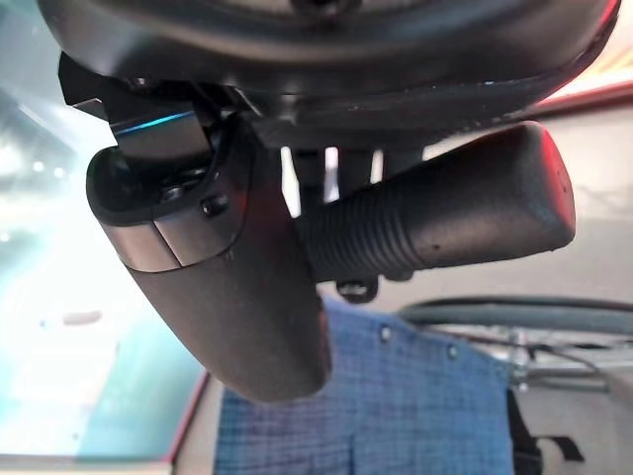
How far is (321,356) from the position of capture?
0.095 meters

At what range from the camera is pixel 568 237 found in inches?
2.77

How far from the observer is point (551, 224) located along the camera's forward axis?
0.067 m

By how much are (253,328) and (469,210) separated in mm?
61

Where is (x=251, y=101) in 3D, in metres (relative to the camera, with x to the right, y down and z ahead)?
(-0.012, -0.027, 0.055)

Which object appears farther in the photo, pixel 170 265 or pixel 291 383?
pixel 291 383

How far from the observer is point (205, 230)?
5.8cm

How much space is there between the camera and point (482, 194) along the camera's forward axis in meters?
0.071

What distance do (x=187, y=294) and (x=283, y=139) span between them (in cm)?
4.3

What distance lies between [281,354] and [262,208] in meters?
0.043

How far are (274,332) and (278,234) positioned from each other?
0.026m

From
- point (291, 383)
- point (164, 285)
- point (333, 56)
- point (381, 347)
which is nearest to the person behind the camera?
point (333, 56)

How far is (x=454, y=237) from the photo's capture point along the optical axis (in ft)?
0.247

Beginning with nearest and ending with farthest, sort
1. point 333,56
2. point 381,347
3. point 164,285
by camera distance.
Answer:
1. point 333,56
2. point 164,285
3. point 381,347

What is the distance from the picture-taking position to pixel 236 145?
2.37 inches

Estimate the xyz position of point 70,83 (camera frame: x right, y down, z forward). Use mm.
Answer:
(-47, -31, 57)

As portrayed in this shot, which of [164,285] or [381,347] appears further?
[381,347]

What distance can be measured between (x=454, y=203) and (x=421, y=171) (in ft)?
0.044

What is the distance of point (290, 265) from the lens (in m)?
0.077

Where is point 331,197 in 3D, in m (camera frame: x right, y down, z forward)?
(0.006, -0.019, 0.115)

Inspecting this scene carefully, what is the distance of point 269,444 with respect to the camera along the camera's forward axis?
17.0cm

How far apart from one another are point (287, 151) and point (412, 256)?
2.17 inches

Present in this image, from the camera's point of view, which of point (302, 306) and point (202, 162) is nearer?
point (202, 162)
